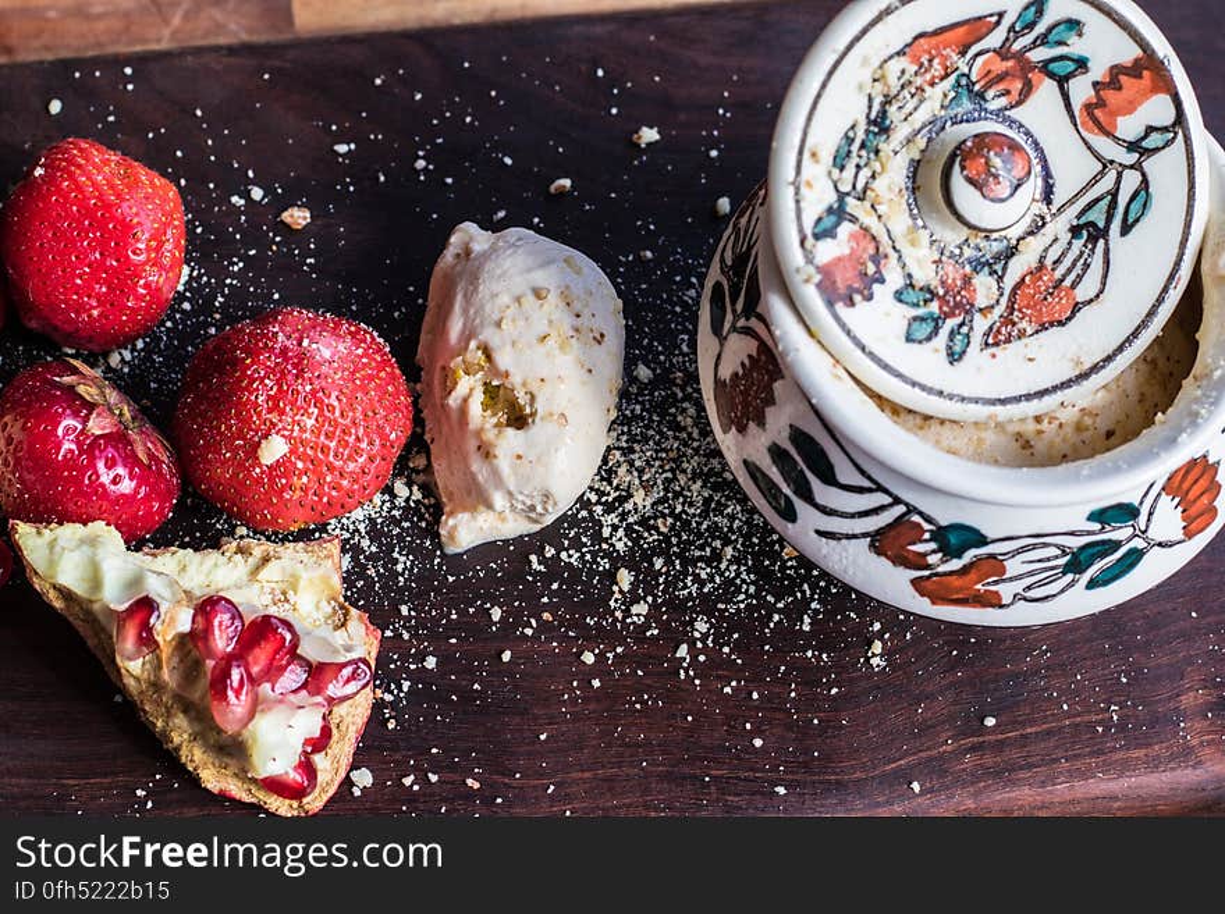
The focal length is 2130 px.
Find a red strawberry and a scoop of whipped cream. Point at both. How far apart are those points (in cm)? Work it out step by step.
Red strawberry: at (291, 419), depth ≈ 35.8 cm
Scoop of whipped cream: at (517, 379), depth ≈ 36.3 cm
Gap across the image ≈ 3.8 cm
Depth gap = 36.3 - 35.8 = 0.5 cm
Distance = sqrt(gap across the image^2 + depth gap^2) = sqrt(3.8^2 + 0.5^2) = 3.8 cm
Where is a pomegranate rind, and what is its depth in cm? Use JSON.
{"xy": [198, 719], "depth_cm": 36.0}
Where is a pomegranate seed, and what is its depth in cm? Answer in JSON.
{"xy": [231, 693], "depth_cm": 34.6}
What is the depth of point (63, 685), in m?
0.371
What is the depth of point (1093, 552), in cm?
32.7
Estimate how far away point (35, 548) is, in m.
0.355
